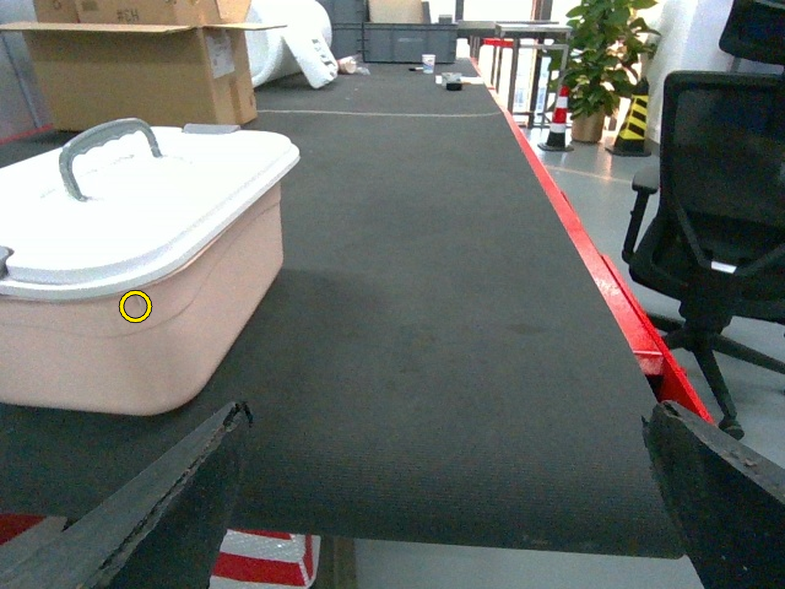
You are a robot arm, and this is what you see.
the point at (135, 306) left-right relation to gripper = left
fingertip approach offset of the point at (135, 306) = 198 mm
